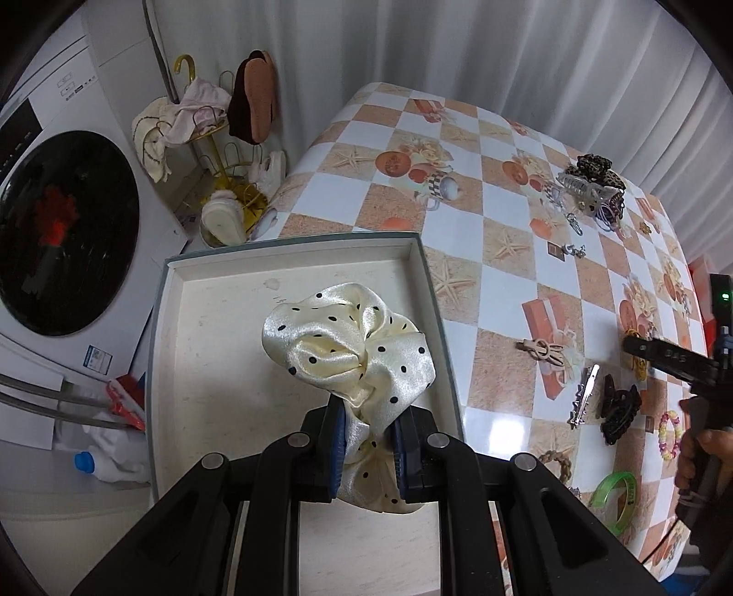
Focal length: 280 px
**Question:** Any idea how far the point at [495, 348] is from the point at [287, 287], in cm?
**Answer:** Approx. 17.9 centimeters

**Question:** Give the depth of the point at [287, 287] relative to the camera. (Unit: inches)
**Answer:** Approx. 8.7 inches

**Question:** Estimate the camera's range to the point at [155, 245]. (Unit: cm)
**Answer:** Approx. 69.7 centimeters

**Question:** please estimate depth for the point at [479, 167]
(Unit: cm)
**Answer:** Approx. 31.6 centimeters

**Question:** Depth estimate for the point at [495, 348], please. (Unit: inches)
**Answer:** Approx. 8.7 inches

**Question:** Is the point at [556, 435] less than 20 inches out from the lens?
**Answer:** Yes

